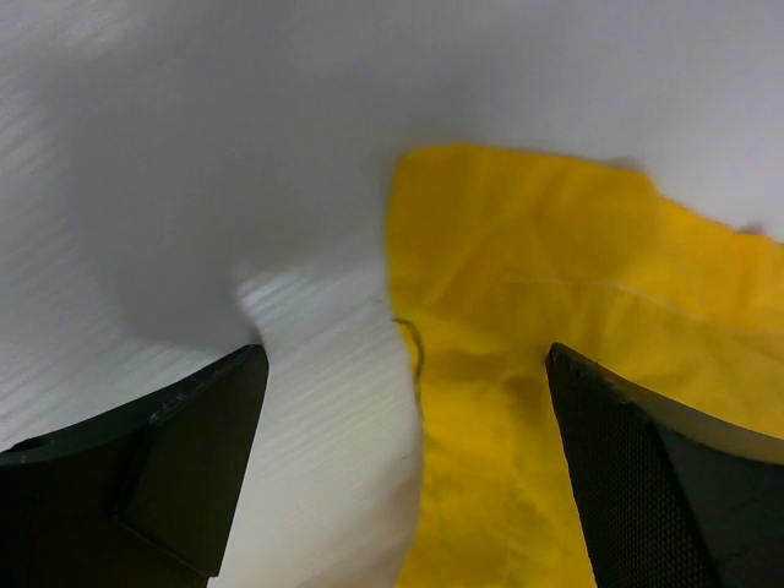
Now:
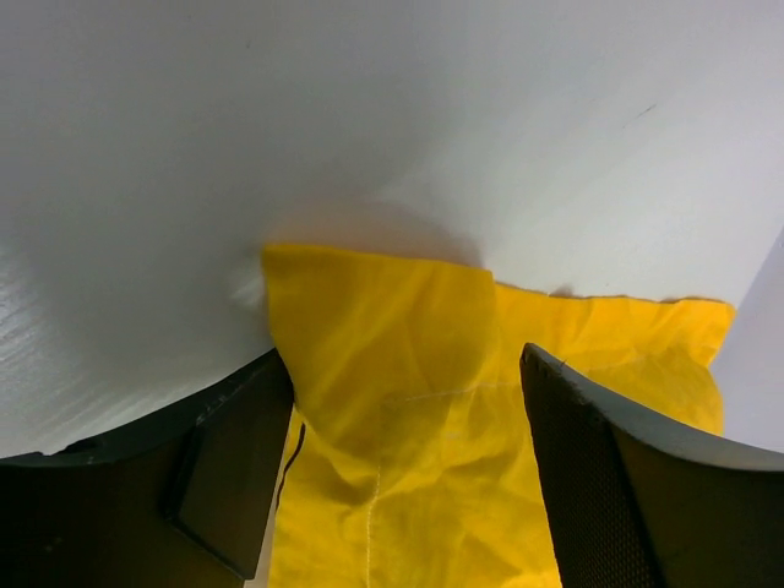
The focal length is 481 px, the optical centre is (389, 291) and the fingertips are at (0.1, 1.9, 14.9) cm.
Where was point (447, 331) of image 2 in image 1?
[589, 234]
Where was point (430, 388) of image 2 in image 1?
[569, 289]
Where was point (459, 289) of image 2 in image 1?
[603, 191]
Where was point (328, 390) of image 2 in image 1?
[452, 281]
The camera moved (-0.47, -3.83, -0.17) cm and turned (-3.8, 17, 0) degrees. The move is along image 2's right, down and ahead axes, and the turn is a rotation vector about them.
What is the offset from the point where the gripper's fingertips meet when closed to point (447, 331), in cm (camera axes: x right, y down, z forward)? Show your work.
In image 1: (589, 234)
Lens distortion: small
Without the rotation = (589, 234) rotated by (3.8, -17, 0) degrees = (437, 206)
Parallax in y = 206 - 331 = -125 px
Pixels from centre = 206 - 291 = -85 px
Depth = (focal length * move down - pixels from centre * move ahead) / parallax = (481 * (-3.83) - (-85) * (-0.17)) / (-125) = (-1842.23 - 14.45) / (-125) = -1856.68 / (-125) = 14.9 cm
Right of the camera = (x - centre x) * depth / focal length = (447 - 389) * 14.9 / 481 = 1.8 cm
Down from the camera = (y - centre y) * depth / focal length = (331 - 291) * 14.9 / 481 = 1.2 cm
From the fingertips = (right, down, depth) - fingertips = (1.8, 1.2, 14.9) - (0.1, 1.9, 14.9) = (1.7, -0.7, 0.0) cm
Is that point where the fingertips would close? yes
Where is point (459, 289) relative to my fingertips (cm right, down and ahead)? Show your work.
In image 1: (603, 191)
Lens distortion: small
Without the rotation = (603, 191) rotated by (3.8, -17, 0) degrees = (450, 166)
Parallax in y = 166 - 289 = -123 px
Pixels from centre = 166 - 291 = -125 px
Depth = (focal length * move down - pixels from centre * move ahead) / parallax = (481 * (-3.83) - (-125) * (-0.17)) / (-123) = (-1842.23 - 21.25) / (-123) = -1863.48 / (-123) = 15.2 cm
Right of the camera = (x - centre x) * depth / focal length = (459 - 389) * 15.2 / 481 = 2.2 cm
Down from the camera = (y - centre y) * depth / focal length = (289 - 291) * 15.2 / 481 = -0.1 cm
From the fingertips = (right, down, depth) - fingertips = (2.2, -0.1, 15.2) - (0.1, 1.9, 14.9) = (2.1, -2.0, 0.3) cm
Is that point where the fingertips would close? no
